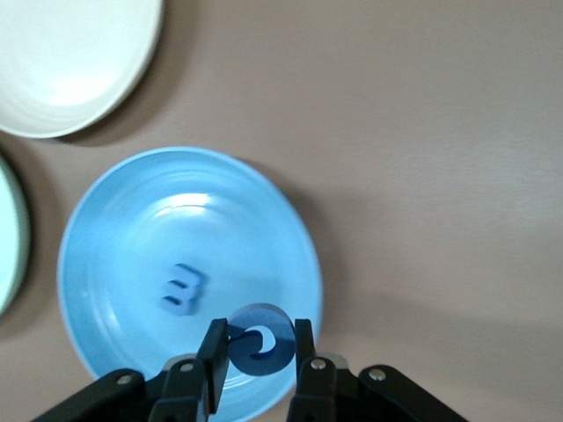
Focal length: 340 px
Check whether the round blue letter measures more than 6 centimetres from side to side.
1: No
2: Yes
1: No
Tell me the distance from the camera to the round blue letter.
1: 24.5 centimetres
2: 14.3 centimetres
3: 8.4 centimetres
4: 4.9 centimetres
2: 14.3 centimetres
